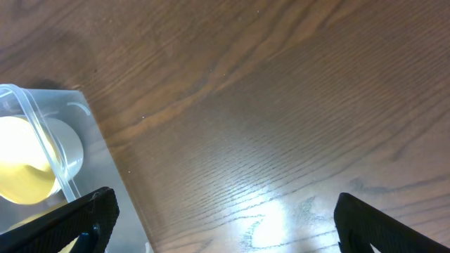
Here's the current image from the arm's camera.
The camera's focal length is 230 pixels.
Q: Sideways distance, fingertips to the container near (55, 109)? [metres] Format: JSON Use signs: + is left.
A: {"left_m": 0.204}
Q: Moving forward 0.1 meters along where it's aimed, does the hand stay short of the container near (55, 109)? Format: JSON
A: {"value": true}
